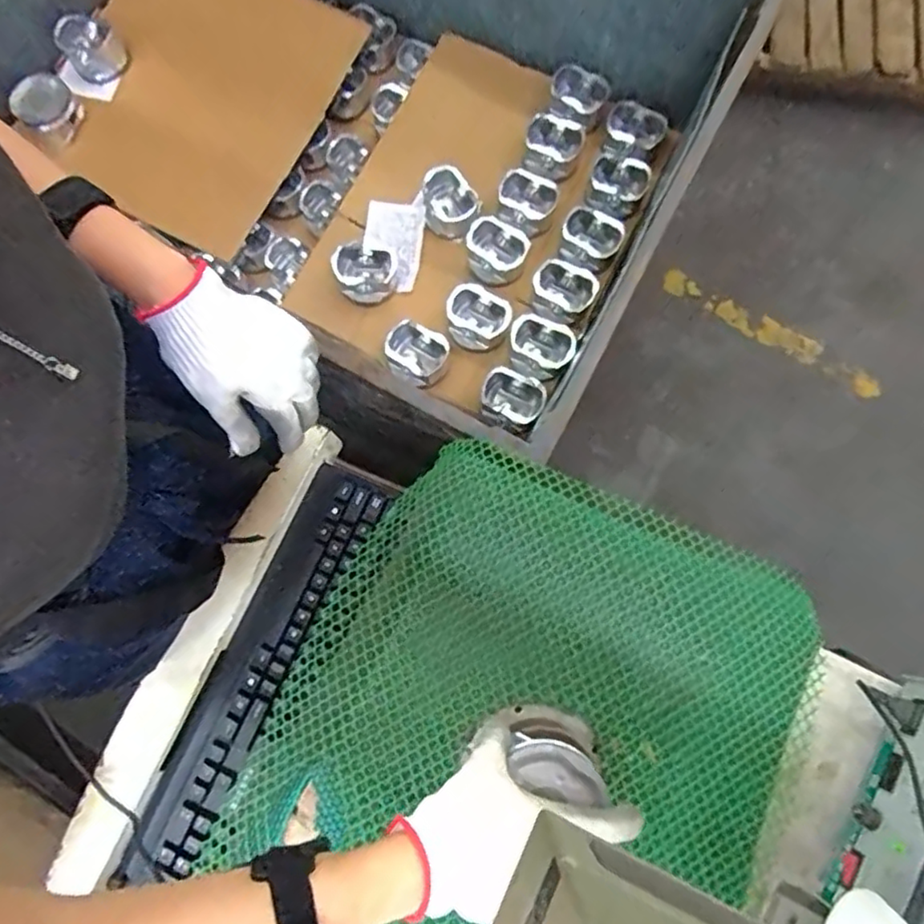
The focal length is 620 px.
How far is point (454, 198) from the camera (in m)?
0.97
